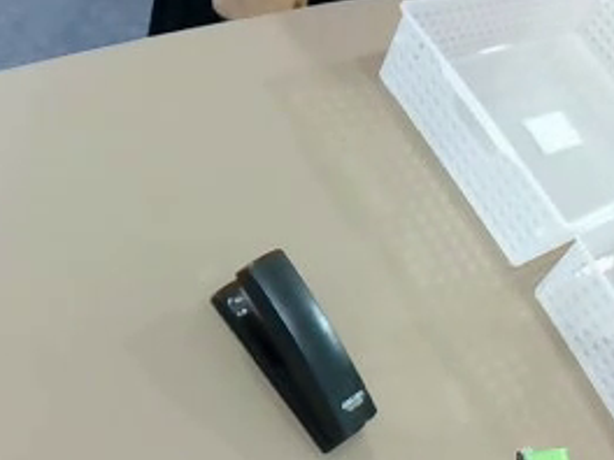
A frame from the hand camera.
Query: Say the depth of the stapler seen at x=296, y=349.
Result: ~18.3 inches
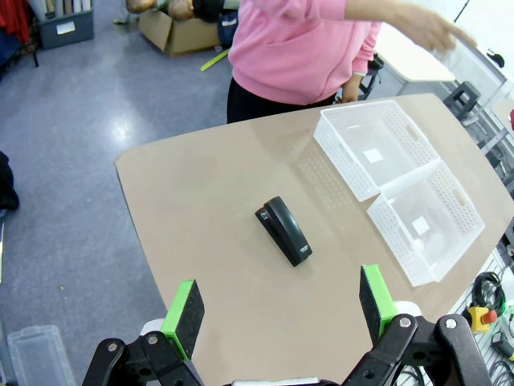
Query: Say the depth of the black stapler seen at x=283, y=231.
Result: ~18.4 inches
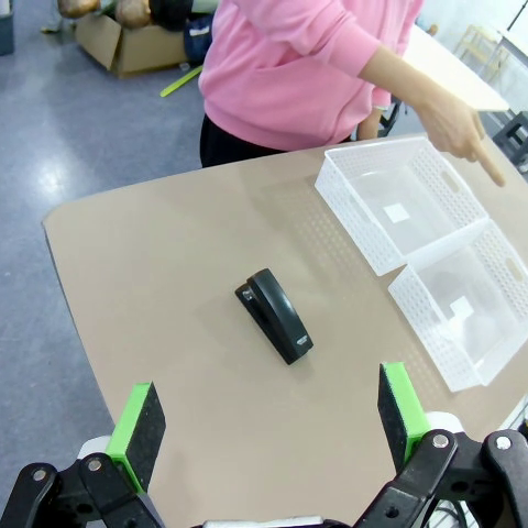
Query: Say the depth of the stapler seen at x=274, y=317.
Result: ~18.4 inches
